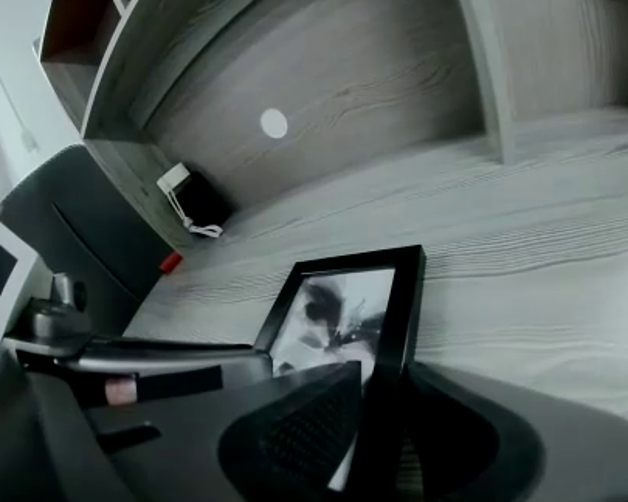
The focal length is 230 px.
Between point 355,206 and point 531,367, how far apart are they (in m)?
0.217

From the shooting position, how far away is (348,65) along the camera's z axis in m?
0.260

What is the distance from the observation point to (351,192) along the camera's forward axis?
0.286m

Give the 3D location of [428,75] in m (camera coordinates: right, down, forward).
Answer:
(0.129, -0.224, 0.225)

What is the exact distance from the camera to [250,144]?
412 millimetres

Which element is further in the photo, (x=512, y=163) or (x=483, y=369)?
(x=512, y=163)

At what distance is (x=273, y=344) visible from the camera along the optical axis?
0.163 metres

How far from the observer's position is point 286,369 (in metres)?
0.138

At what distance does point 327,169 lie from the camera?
0.387 meters

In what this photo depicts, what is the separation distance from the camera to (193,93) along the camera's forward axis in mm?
372

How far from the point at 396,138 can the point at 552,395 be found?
338mm

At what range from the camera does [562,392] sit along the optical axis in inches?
1.97

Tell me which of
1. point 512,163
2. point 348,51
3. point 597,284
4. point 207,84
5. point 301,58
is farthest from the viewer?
point 207,84

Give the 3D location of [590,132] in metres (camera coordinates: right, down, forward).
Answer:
(0.270, -0.129, 0.114)

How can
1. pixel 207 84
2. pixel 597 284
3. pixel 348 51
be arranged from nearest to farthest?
1. pixel 597 284
2. pixel 348 51
3. pixel 207 84

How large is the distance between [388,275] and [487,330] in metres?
0.068

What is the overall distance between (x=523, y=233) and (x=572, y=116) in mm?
230

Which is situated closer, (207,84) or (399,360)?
(399,360)

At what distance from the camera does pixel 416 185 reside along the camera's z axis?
0.216 m

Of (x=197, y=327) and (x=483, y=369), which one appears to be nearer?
(x=483, y=369)

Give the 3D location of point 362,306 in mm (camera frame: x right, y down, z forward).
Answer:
(28, 33, 137)

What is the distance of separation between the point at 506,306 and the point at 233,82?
44.9 cm

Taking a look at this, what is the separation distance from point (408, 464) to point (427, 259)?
0.121 metres
